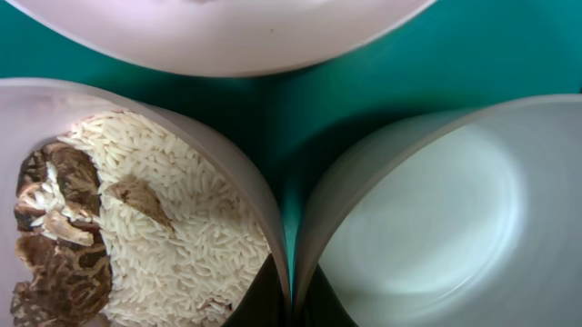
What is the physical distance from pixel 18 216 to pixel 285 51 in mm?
111

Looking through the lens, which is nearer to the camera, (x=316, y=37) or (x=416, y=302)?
(x=316, y=37)

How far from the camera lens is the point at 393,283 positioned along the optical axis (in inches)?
4.84

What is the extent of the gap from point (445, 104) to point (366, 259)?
70 millimetres

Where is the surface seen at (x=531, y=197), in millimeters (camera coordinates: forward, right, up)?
(112, 92, -13)

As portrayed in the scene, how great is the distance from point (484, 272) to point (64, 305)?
163 mm

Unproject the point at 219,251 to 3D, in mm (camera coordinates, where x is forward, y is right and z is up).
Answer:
(109, -27, -32)

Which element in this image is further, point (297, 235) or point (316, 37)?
point (297, 235)

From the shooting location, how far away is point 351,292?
0.124 meters

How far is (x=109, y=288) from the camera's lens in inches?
4.42

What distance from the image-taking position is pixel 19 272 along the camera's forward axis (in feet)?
0.343

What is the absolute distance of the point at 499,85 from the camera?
0.376 ft

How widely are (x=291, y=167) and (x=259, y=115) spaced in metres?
0.025

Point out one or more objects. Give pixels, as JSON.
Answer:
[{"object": "rice dish", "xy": [55, 100]}]

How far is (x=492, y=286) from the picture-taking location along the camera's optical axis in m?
0.120

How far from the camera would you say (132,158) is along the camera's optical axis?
10.4 centimetres

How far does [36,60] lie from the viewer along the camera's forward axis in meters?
0.111
